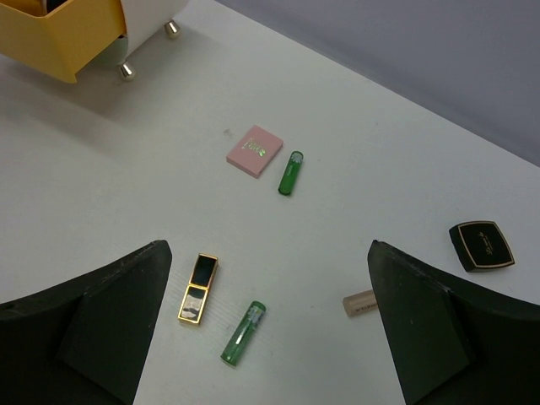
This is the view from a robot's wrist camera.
> If the image is rotated 180 degrees, which side of the green tube near column 243, row 333 does the peach tube near column 361, row 303 end up on: left or right?
Left
> If you sort the green tube near column 243, row 333 and the black square compact near column 481, row 245 by x ascending, which is at index 0, the black square compact near column 481, row 245 or the green tube near column 243, row 333?
The green tube
> In image pixels, stepping by dx = x of the black square compact near column 481, row 245 minus x of the peach tube near column 361, row 303 moves you which way, left or right?
Right
> Swiping the gold-black tube near column 197, row 288 toward the gripper: right or left, from the camera's view?
Right
> Once the picture is rotated 180 degrees, which would have the smaller top-origin y pixel value, the pink square near column 254, row 152 or the peach tube near column 361, row 303?
The peach tube
